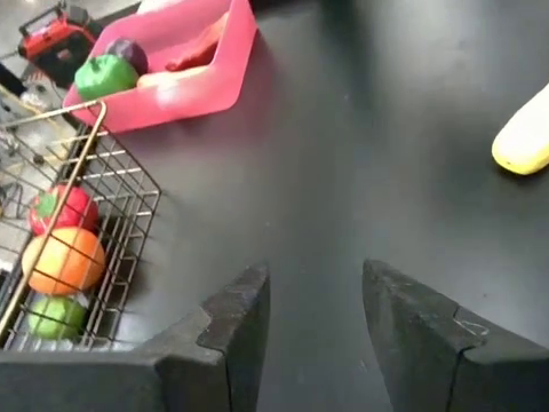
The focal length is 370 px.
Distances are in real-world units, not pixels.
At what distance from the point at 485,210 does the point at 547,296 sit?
73 millimetres

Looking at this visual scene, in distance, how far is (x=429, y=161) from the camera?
0.317m

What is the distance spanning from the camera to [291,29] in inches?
19.83

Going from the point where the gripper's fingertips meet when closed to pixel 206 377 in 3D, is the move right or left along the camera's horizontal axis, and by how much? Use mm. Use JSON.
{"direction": "left", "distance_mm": 22}

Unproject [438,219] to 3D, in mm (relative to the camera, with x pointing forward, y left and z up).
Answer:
(289, -130, -10)

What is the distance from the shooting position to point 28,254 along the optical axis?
0.376 meters

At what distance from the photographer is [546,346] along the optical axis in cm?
22.2

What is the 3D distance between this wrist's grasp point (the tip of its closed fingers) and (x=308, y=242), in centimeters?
22.1

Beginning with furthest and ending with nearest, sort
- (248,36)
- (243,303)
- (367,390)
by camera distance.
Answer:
(248,36) > (367,390) > (243,303)

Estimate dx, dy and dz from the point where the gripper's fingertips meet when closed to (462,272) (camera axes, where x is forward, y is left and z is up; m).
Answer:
(0.153, -0.123, -0.028)

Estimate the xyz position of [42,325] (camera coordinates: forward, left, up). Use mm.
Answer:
(357, 222, -115)

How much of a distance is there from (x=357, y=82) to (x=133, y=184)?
0.301 metres

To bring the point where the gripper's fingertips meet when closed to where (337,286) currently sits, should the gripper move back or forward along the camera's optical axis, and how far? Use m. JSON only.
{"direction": "forward", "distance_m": 0.188}

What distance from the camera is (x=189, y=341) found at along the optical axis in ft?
0.199

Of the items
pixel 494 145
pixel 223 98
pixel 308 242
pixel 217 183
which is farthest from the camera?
pixel 223 98

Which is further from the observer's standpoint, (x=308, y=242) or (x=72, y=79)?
(x=72, y=79)

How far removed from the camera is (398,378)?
0.079 metres

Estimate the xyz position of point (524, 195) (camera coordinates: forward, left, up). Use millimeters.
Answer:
(271, -188, 8)

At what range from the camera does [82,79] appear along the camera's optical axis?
20.04 inches

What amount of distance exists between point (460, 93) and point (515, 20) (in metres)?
0.101

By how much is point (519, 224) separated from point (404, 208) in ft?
0.273

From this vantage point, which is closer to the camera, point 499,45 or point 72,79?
point 499,45

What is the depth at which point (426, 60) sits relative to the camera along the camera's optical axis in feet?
1.239

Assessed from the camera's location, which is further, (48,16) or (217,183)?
(48,16)

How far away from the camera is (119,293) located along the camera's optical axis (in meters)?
0.391

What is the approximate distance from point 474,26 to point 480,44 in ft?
0.093

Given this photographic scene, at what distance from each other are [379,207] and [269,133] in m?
0.163
